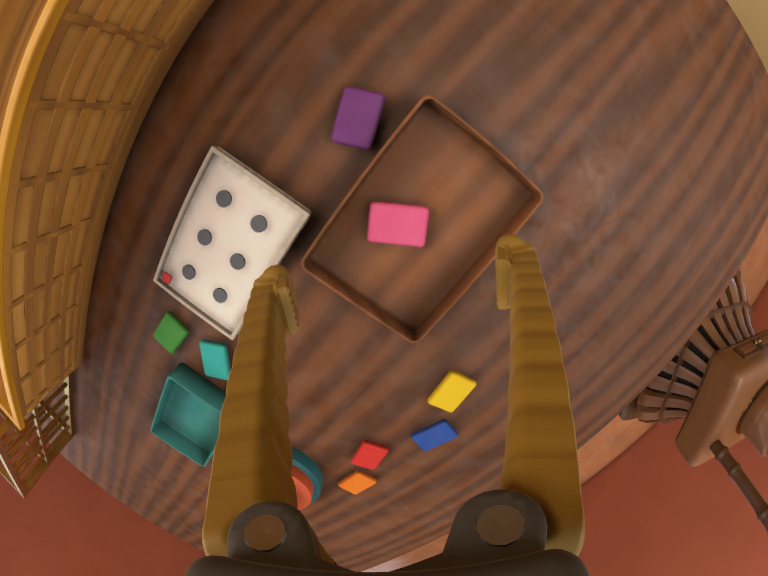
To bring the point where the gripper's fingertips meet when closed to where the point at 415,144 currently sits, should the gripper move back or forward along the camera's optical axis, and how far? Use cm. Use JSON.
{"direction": "forward", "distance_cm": 9.0}

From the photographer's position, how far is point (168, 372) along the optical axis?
17.95 inches

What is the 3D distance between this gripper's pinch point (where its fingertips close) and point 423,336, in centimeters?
15.8

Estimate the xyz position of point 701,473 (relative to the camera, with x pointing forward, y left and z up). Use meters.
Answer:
(0.973, -1.624, -0.949)

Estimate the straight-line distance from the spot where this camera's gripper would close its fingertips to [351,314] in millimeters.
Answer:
181

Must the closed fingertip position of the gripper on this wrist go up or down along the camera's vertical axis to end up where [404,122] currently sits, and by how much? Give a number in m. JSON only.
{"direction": "up", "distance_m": 0.146}

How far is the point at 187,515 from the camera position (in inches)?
25.97

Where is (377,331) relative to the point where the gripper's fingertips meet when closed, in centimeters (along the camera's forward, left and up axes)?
(17.8, 1.5, -6.2)

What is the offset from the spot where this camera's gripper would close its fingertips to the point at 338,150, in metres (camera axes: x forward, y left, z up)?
(0.098, 0.055, 0.136)

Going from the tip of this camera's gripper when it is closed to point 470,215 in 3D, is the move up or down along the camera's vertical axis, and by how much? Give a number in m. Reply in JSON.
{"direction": "up", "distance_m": 0.070}

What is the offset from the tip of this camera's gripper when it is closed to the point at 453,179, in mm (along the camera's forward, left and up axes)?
(102, -66, 105)

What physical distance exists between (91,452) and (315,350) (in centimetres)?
83.2

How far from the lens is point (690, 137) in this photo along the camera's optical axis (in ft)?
0.959

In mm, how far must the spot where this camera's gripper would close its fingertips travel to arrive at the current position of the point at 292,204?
166

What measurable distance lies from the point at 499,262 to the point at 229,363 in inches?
15.72

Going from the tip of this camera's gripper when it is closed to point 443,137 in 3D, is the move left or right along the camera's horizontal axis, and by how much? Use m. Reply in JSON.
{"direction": "right", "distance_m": 0.054}

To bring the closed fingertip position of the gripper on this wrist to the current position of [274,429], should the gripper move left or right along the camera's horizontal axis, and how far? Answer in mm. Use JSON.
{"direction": "left", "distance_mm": 41}

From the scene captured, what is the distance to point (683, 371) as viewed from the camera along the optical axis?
2.321 feet

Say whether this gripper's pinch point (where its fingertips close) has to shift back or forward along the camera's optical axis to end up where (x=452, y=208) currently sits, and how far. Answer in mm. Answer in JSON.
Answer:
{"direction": "forward", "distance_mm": 114}

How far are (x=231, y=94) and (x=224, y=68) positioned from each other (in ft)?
0.116
